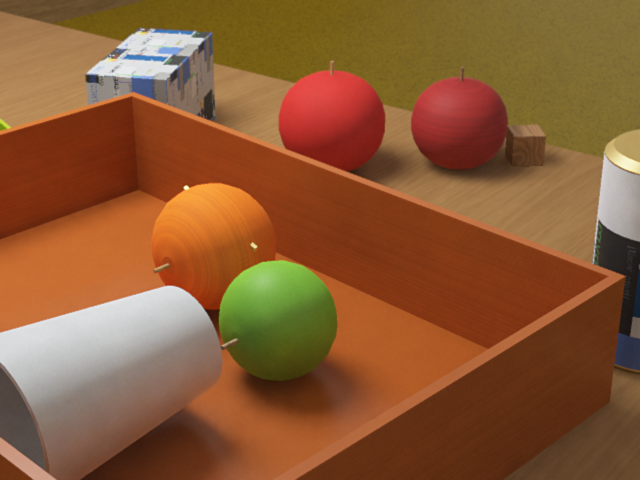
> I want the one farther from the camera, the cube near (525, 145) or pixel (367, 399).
the cube near (525, 145)
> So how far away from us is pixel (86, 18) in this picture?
439.1cm
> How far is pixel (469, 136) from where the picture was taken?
88.0cm
